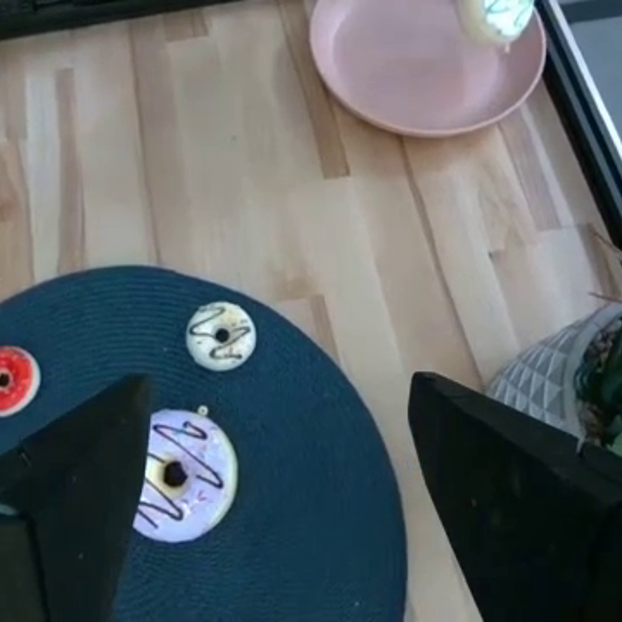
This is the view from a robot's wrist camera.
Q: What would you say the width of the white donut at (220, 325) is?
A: Around 0.049 meters across.
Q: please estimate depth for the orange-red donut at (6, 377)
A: 0.399 meters.
